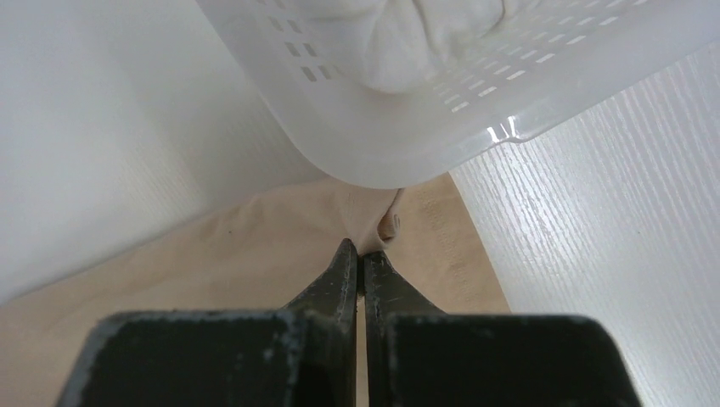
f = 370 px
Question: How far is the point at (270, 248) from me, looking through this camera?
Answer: The depth is 24.4 cm.

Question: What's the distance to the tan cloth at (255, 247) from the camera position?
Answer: Estimated at 24.7 cm.

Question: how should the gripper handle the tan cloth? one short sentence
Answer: Pinch a raised fold or edge firmly and lift slowly so it doesn't slip or snag.

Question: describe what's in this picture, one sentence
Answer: A black two-fingered gripper is at a tan cloth lying on a pale surface, with a white plastic basket holding white fabric just above it.

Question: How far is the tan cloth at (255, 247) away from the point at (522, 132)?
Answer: 18.7 cm

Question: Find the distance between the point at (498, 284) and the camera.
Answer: 23.4 cm, roughly.

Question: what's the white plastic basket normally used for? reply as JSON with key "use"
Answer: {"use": "holding or carrying items such as laundry"}

